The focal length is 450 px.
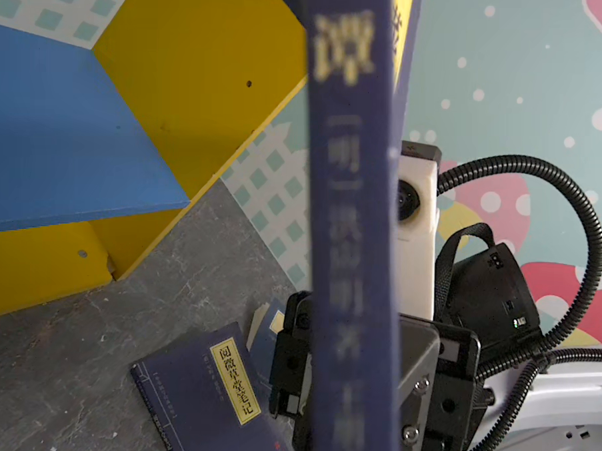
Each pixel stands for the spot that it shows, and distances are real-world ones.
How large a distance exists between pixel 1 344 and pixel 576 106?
744 mm

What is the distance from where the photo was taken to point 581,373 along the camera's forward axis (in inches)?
14.15

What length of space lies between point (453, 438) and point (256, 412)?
1.310 ft

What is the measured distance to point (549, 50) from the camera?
627 millimetres

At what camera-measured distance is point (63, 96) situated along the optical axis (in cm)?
45.1

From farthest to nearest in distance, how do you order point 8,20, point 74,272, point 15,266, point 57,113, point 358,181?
point 8,20
point 74,272
point 15,266
point 57,113
point 358,181

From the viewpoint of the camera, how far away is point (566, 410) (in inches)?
13.69

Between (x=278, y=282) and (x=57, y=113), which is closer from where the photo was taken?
(x=57, y=113)

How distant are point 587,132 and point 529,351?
0.501 meters

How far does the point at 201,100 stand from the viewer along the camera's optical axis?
0.473m

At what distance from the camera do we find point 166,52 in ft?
1.596

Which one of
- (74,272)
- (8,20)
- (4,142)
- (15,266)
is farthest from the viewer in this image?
(8,20)

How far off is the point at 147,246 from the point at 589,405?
467 mm

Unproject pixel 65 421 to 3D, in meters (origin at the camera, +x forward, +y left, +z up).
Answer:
(0.423, 0.203, -0.161)

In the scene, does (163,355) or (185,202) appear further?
(163,355)

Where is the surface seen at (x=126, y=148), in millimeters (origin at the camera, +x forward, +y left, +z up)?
(469, 169, 71)

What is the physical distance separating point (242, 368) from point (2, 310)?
0.267m

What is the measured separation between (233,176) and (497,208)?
50.1 cm

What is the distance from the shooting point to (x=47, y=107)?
42.8 cm

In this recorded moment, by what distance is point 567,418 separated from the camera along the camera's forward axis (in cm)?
35.2

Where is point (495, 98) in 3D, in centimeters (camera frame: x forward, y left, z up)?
(66.9, -30.9, 18.8)

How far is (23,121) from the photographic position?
0.398 metres
